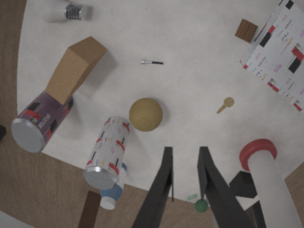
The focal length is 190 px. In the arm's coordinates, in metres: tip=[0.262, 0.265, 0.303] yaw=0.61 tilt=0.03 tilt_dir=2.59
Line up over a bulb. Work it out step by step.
Bulb: pixel (62, 10)
Spot straight below the gripper: (177, 63)
Error right in the picture ≈ -0.161 m
Error up in the picture ≈ 0.103 m
Picture right, in the arm's axes = (cos(yaw), sin(yaw)) = (cos(0.61), sin(0.61)) = (0.820, 0.573)
Picture up, in the arm's axes = (-sin(yaw), cos(yaw)) = (-0.573, 0.820)
Move = error right × picture right + error up × picture up = -0.161 × (0.820, 0.573) + 0.103 × (-0.573, 0.820) = (-0.191, -0.008) m
Target = tip + move = (0.262, 0.265) + (-0.191, -0.008) = (0.071, 0.257) m
Distance to move = √((-0.191)² + (-0.008)²) = 0.191 m
Lined up to begin with (within 0.02 m)? 0.191 ≥ 0.02, so no
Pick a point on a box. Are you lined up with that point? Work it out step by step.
Box: pixel (74, 68)
Spot straight below the gripper: (177, 63)
Error right in the picture ≈ -0.132 m
Error up in the picture ≈ 0.025 m, ignoring height (the point only appears below the landing spot because of the viewpoint)
Picture right, in the arm's axes = (cos(yaw), sin(yaw)) = (cos(0.61), sin(0.61)) = (0.820, 0.573)
Picture up, in the arm's axes = (-sin(yaw), cos(yaw)) = (-0.573, 0.820)
Move = error right × picture right + error up × picture up = -0.132 × (0.820, 0.573) + 0.025 × (-0.573, 0.820) = (-0.123, -0.055) m
Target = tip + move = (0.262, 0.265) + (-0.123, -0.055) = (0.139, 0.210) m
Distance to move = √((-0.123)² + (-0.055)²) = 0.135 m
Lined up (within 0.02 m)? 0.135 ≥ 0.02, so no
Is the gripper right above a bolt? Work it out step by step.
Bolt: pixel (150, 62)
Spot straight below the gripper: (177, 63)
Error right in the picture ≈ -0.042 m
Error up in the picture ≈ 0.004 m
Picture right, in the arm's axes = (cos(yaw), sin(yaw)) = (cos(0.61), sin(0.61)) = (0.820, 0.573)
Picture up, in the arm's axes = (-sin(yaw), cos(yaw)) = (-0.573, 0.820)
Move = error right × picture right + error up × picture up = -0.042 × (0.820, 0.573) + 0.004 × (-0.573, 0.820) = (-0.037, -0.021) m
Target = tip + move = (0.262, 0.265) + (-0.037, -0.021) = (0.225, 0.244) m
Distance to move = √((-0.037)² + (-0.021)²) = 0.043 m
Lined up (within 0.02 m)? 0.043 ≥ 0.02, so no
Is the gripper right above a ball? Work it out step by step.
Ball: pixel (146, 114)
Spot straight below the gripper: (177, 63)
Error right in the picture ≈ -0.049 m
Error up in the picture ≈ -0.065 m
Picture right, in the arm's axes = (cos(yaw), sin(yaw)) = (cos(0.61), sin(0.61)) = (0.820, 0.573)
Picture up, in the arm's axes = (-sin(yaw), cos(yaw)) = (-0.573, 0.820)
Move = error right × picture right + error up × picture up = -0.049 × (0.820, 0.573) + (-0.065) × (-0.573, 0.820) = (-0.003, -0.081) m
Target = tip + move = (0.262, 0.265) + (-0.003, -0.081) = (0.259, 0.184) m
Distance to move = √((-0.003)² + (-0.081)²) = 0.081 m
Lined up (within 0.02 m)? 0.081 ≥ 0.02, so no
